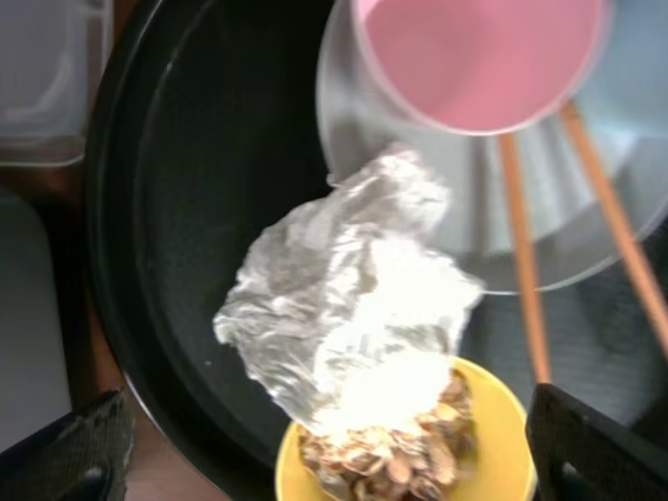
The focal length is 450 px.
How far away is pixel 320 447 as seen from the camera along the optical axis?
9.00 inches

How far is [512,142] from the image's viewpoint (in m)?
0.217

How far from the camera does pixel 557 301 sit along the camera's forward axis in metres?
0.248

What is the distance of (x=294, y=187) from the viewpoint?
226 mm

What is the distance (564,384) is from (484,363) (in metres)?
0.050

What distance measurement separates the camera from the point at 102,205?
0.208 metres

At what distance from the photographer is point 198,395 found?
0.238 meters

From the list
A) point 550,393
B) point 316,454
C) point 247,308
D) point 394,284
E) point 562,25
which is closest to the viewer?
point 550,393

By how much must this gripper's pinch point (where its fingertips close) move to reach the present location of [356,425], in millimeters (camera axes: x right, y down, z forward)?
(10, 40, 96)

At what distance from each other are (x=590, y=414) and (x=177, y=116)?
20.4 centimetres

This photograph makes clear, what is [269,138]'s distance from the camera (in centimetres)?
22.0

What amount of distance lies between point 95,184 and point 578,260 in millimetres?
235

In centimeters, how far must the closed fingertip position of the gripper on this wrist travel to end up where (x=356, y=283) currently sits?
8.5

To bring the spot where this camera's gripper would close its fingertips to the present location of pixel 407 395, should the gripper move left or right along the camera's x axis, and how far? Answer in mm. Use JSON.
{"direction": "right", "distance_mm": 31}

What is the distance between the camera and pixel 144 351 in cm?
22.4

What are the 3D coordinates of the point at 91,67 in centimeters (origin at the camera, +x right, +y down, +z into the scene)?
(-11.2, -8.4, 20.7)

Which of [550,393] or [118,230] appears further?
[118,230]

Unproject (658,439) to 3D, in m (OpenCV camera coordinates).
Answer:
(0.190, 0.110, 0.260)

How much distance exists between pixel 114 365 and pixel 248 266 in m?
0.090

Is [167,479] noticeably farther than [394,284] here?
Yes

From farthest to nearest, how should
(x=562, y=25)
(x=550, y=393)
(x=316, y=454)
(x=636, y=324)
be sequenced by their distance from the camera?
(x=636, y=324) → (x=316, y=454) → (x=562, y=25) → (x=550, y=393)

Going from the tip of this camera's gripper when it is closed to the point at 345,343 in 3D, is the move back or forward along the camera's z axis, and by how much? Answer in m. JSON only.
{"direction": "forward", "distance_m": 0.083}

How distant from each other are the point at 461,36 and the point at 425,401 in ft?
0.476

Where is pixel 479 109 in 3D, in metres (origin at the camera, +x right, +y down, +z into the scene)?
(0.047, -0.045, 0.144)

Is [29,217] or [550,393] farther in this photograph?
[29,217]

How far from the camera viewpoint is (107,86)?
0.195 meters

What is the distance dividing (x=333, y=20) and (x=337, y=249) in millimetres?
110
